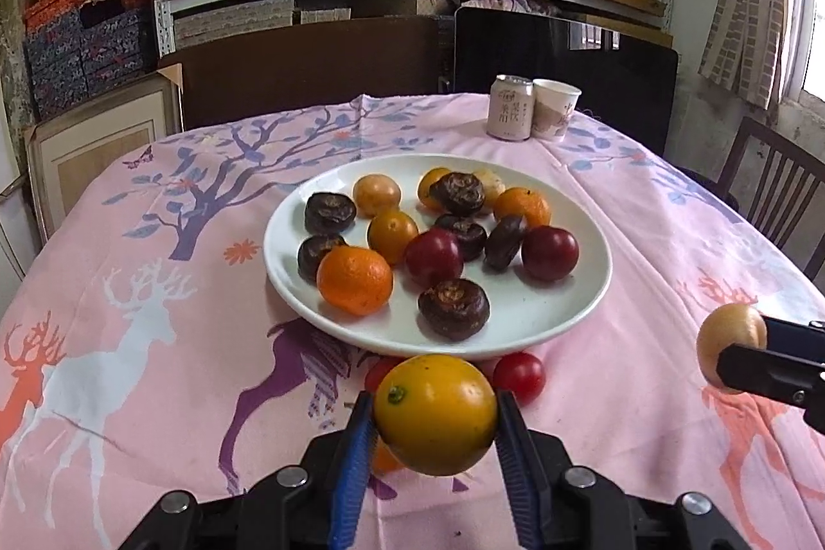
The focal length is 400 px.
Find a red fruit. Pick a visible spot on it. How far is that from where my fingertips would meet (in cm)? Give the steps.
Where the fingertips would meet: at (433, 408), depth ≈ 13.1 cm
Red fruit: at (549, 249), depth ≈ 26.3 cm
Ahead = object depth - fingertip depth = 26.3 - 13.1 = 13.2 cm
Right of the fingertips ≈ 7.9 cm
Down from the fingertips ≈ -7.3 cm
Distance = √(ahead² + right² + down²) = √(13.2² + 7.9² + (-7.3)²) = 17.0 cm
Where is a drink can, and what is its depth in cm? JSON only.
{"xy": [509, 121], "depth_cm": 50.8}
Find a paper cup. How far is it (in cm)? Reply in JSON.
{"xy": [556, 98], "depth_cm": 48.7}
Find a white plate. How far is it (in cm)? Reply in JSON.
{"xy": [531, 313], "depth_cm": 25.8}
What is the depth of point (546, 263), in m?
0.265
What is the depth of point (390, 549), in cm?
15.2
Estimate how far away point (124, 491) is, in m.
0.144
